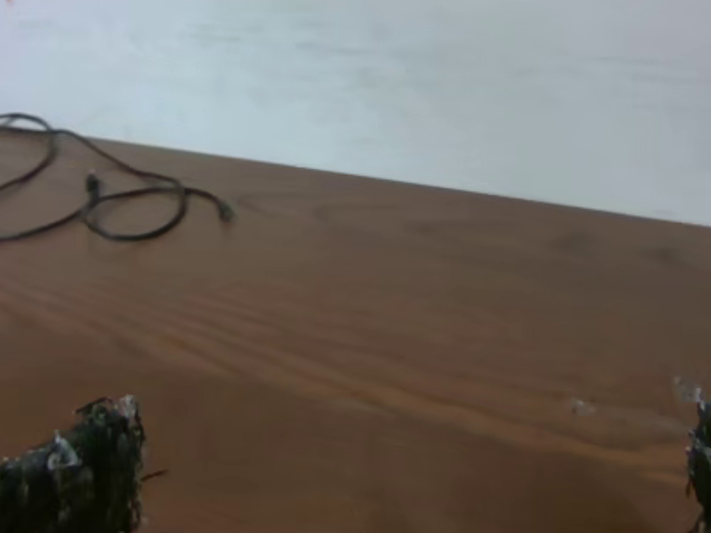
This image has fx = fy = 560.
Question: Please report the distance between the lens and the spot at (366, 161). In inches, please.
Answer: 25.3 inches

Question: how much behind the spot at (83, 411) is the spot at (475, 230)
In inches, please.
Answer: 7.6 inches

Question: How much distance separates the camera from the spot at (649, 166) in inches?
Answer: 21.2 inches

